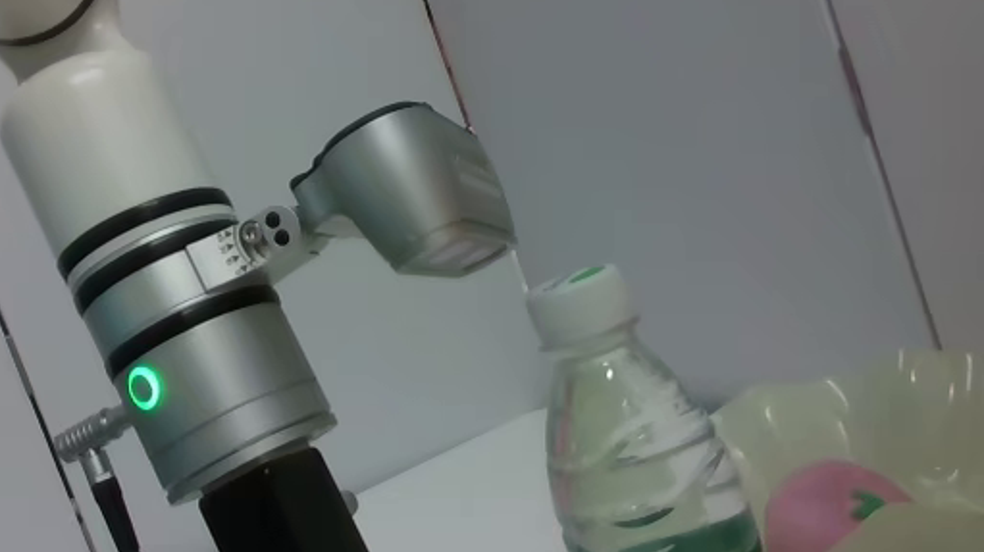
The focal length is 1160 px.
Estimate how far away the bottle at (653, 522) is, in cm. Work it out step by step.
Physical span ≈ 5.8 cm
Opposite edges: (568, 551), (742, 493)
Apparent span = √((742 − 568)² + (551 − 493)²) = 183 px
Distance from the camera = focal length × physical span ÷ apparent span = 1160 × 5.8 ÷ 183 = 36.8 cm
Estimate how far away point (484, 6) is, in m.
0.89
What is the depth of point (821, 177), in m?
0.66
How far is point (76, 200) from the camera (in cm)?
36.9
